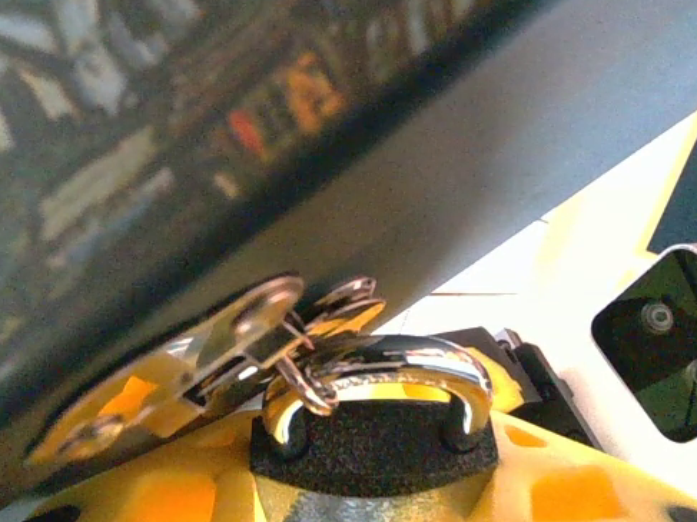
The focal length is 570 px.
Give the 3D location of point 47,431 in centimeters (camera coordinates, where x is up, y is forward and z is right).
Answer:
(-1.5, 5.2, -2.7)

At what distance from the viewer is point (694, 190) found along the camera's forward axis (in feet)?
2.27

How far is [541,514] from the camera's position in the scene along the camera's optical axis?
0.06 meters

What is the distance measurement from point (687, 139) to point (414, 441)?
30.35 inches

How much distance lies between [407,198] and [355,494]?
3.6 centimetres

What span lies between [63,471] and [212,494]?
0.055 ft

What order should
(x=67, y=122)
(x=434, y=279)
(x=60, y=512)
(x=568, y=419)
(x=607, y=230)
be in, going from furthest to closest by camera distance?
(x=607, y=230) → (x=568, y=419) → (x=434, y=279) → (x=60, y=512) → (x=67, y=122)

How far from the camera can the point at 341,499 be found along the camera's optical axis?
0.07 m

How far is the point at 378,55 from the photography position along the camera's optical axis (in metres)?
0.04

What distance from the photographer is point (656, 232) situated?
71.2 cm

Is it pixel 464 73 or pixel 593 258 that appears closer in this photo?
pixel 464 73

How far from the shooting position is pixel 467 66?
42 millimetres

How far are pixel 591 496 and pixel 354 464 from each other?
1.09 inches

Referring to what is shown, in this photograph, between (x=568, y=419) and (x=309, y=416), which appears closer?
(x=309, y=416)

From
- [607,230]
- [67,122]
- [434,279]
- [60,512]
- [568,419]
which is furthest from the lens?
[607,230]

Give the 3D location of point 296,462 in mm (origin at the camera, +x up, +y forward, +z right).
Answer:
(-26, 73, -7)

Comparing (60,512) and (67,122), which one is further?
(60,512)

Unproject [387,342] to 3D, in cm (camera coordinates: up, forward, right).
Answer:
(-0.9, 6.5, 0.4)

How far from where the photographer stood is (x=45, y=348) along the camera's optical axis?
1.79 inches

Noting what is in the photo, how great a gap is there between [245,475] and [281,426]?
0.01m

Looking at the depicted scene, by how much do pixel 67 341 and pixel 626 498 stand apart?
0.06 meters

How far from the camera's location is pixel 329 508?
0.213 feet

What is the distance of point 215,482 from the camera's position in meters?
0.07
